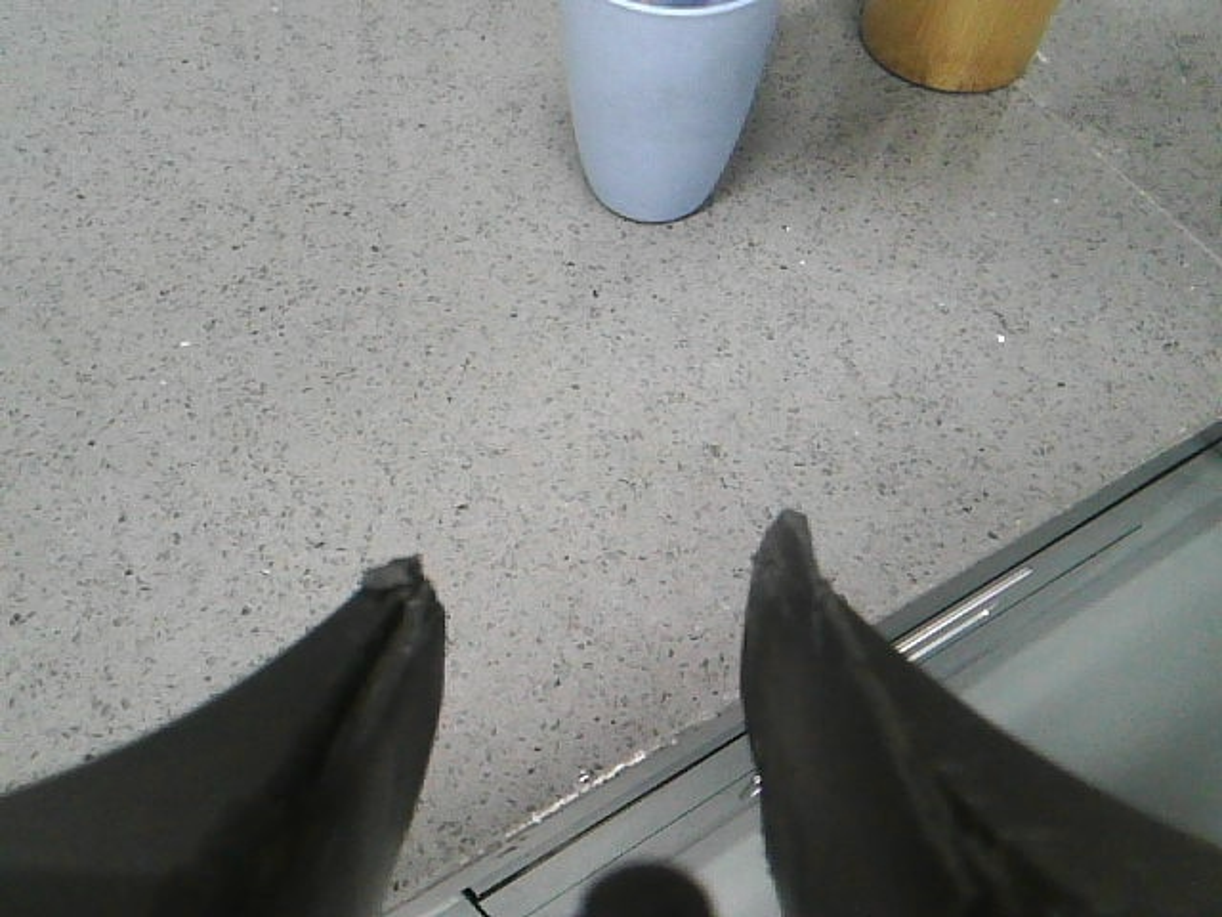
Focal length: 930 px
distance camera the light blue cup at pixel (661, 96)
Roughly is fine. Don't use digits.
Thirty-two centimetres
